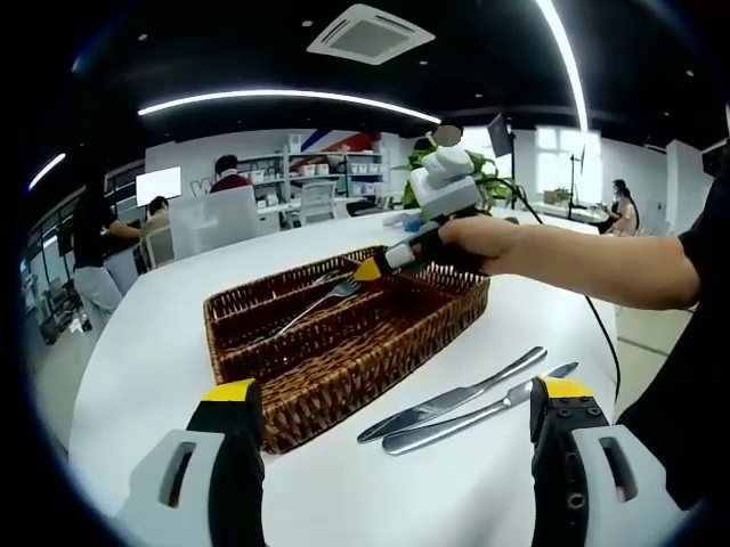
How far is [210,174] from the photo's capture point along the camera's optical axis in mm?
3154

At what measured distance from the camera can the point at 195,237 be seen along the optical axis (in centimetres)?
78.0

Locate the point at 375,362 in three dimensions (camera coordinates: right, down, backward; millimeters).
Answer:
(-10, 67, -186)

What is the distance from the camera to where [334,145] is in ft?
14.31

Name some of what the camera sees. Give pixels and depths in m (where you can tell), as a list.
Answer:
- fork (313, 305): 0.323 m
- white table (160, 353)
- wicker tray (342, 353): 0.251 m

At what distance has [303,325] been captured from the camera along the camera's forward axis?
229 millimetres

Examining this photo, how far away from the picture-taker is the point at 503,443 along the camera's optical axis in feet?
0.46

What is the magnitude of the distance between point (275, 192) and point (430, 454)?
4.79 m

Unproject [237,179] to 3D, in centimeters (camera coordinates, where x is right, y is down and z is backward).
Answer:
(-127.4, -85.5, -161.8)

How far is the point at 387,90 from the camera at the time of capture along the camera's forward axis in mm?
3064

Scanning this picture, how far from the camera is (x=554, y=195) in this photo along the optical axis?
276.2 centimetres

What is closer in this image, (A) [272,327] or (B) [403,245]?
(B) [403,245]

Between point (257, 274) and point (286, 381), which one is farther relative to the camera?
point (257, 274)

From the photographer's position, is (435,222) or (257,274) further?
(257,274)

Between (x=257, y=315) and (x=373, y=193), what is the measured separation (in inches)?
199.42

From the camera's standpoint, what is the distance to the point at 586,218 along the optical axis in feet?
7.10

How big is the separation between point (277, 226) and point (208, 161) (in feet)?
8.67

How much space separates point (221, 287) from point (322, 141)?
4.79m
